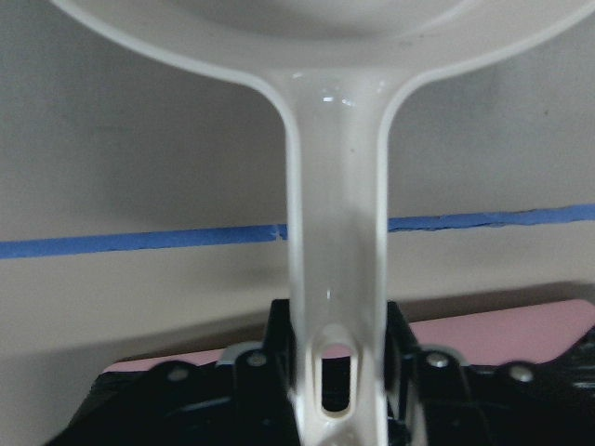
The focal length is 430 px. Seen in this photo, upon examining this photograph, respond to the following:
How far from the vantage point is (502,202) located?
8.84 inches

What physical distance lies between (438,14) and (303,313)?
12.2 centimetres

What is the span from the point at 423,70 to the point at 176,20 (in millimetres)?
89

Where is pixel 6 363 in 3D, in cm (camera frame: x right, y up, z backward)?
(-15.6, -7.5, -22.6)

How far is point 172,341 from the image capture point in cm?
23.2

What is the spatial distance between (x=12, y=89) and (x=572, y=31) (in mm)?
251

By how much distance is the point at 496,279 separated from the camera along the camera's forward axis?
241 mm

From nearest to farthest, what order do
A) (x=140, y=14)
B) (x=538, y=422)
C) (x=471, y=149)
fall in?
(x=538, y=422) → (x=140, y=14) → (x=471, y=149)

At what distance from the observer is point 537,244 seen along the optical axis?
23.6cm

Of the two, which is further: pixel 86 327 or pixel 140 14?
pixel 86 327

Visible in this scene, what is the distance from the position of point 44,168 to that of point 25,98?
3.1cm

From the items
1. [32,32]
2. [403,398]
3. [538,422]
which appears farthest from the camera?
[32,32]

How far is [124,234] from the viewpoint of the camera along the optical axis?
0.209 m

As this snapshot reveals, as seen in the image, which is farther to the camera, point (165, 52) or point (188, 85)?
point (188, 85)

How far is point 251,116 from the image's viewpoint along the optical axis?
19.6 cm

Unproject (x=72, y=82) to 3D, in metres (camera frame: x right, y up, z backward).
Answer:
(-0.097, 0.060, -0.183)

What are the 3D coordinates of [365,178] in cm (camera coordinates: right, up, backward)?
(2.1, 1.4, -13.8)

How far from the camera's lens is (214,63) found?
13.5 centimetres

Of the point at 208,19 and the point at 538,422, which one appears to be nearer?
the point at 538,422

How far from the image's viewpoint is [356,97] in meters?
0.138

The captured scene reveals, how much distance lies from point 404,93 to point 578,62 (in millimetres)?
127

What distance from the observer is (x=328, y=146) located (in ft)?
0.453

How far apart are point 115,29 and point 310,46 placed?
0.067 metres
